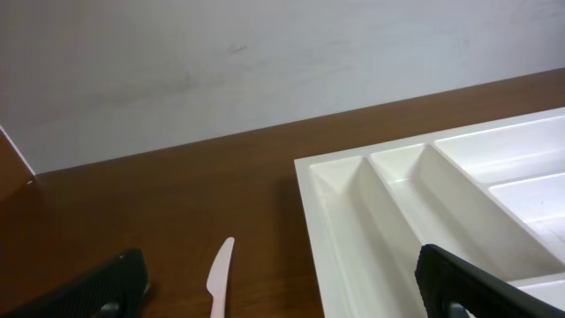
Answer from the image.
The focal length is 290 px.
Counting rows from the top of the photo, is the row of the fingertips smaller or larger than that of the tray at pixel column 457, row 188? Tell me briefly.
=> The row number is larger for the fingertips.
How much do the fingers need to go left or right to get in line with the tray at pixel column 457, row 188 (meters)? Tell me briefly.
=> Maybe 0.192 m to the right.
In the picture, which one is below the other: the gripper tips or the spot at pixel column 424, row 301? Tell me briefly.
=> The spot at pixel column 424, row 301 appears below the gripper tips in the picture.
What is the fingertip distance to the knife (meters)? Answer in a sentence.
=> I'd put it at 0.235 m.
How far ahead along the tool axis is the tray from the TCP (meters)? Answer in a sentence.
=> It's 0.196 m.
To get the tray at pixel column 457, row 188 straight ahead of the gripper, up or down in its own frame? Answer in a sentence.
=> It's down.
